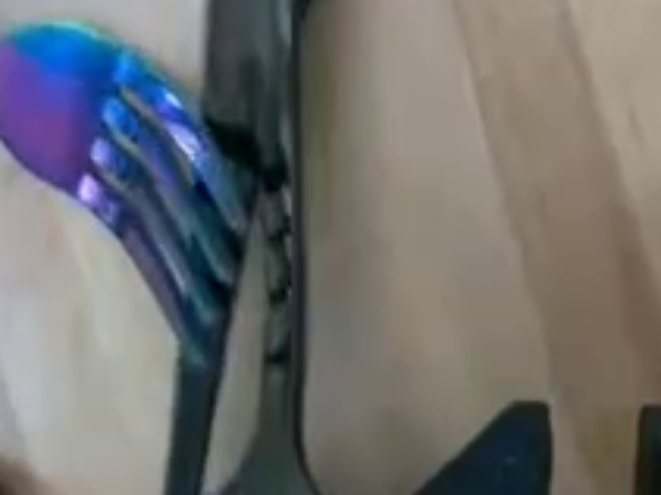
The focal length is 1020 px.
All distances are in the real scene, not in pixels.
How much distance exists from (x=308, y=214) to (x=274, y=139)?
0.01 metres

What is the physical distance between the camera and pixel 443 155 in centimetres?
12.8

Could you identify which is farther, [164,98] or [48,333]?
[48,333]

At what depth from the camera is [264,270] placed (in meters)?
0.14

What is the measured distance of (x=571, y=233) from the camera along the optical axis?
4.76 inches

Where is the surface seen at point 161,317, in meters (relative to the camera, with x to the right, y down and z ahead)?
(-0.024, 0.011, 0.157)

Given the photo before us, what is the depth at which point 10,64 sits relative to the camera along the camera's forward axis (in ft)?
0.53

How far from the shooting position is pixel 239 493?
146 millimetres

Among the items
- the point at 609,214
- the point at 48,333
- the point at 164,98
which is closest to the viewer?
the point at 609,214

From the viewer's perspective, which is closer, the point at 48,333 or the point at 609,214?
the point at 609,214

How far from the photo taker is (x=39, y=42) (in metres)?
0.16

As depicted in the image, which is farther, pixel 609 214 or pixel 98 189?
pixel 98 189

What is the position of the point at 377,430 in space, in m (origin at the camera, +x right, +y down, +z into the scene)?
(0.007, 0.025, 0.138)

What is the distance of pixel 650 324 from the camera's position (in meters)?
0.12

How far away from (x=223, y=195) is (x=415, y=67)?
3.2 centimetres

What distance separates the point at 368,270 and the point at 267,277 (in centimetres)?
1.4

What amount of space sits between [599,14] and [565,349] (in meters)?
0.04

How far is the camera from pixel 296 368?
0.458 ft

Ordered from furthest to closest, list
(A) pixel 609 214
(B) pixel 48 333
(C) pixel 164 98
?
1. (B) pixel 48 333
2. (C) pixel 164 98
3. (A) pixel 609 214

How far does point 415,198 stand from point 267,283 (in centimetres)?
2.4

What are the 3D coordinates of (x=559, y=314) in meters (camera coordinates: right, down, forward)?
(0.029, 0.008, 0.123)

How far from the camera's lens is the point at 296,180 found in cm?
13.6
